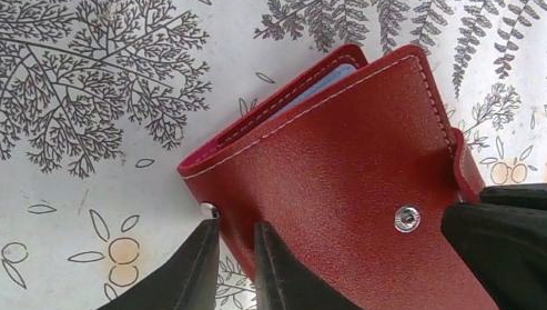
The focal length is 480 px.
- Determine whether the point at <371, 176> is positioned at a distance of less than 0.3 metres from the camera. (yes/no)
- Yes
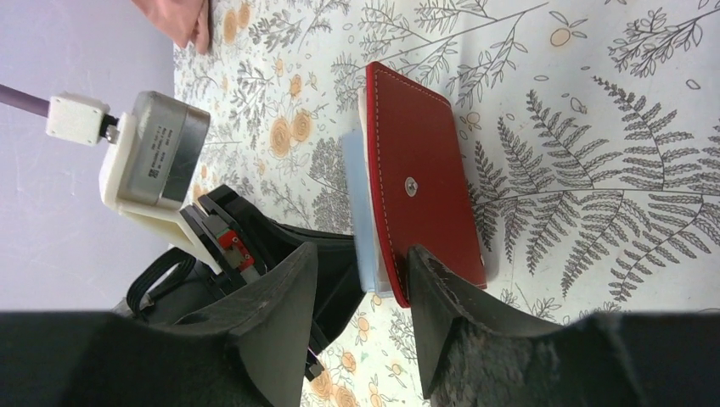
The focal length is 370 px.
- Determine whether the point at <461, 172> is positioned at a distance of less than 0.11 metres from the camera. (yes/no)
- No
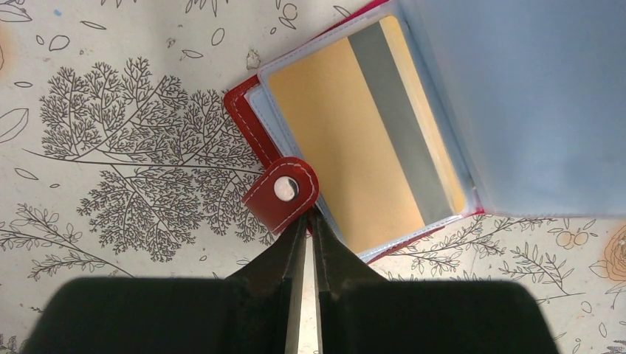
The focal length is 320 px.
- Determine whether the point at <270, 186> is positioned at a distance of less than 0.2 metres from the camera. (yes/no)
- Yes
